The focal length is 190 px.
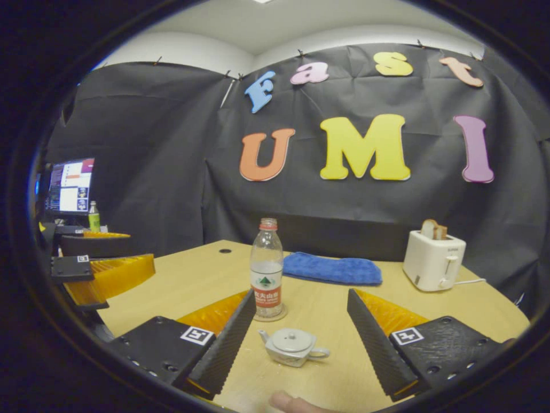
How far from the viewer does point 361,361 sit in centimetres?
17.0

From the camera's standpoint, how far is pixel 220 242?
1.063m

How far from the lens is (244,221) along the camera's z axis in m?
1.047

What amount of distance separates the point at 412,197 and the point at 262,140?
82.2cm

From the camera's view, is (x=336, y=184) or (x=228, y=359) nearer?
(x=228, y=359)

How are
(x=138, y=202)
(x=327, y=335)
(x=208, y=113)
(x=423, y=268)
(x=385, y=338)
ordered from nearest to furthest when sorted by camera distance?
(x=385, y=338) → (x=327, y=335) → (x=423, y=268) → (x=138, y=202) → (x=208, y=113)

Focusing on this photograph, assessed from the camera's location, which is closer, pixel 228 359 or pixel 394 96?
pixel 228 359

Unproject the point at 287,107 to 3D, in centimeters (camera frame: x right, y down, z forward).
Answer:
(5.1, -64.9, 95.5)

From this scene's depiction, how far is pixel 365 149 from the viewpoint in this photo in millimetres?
675

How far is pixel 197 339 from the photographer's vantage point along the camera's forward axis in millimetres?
58

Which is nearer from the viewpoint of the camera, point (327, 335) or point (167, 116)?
point (327, 335)

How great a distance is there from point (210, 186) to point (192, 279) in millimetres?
791

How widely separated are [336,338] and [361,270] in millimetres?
334

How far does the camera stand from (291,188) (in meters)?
0.884

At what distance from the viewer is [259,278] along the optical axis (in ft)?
1.025

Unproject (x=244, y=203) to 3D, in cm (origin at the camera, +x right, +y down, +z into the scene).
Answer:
(-16.4, -2.3, 102.3)

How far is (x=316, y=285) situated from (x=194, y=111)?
4.391 ft

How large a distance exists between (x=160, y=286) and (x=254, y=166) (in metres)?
0.804

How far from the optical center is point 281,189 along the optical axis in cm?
91.8

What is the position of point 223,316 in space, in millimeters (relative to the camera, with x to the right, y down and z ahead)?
(-33, 72, 92)

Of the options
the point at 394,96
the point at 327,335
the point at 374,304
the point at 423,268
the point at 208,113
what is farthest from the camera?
the point at 208,113

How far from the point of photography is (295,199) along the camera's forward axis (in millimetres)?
866

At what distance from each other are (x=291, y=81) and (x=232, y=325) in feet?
4.277
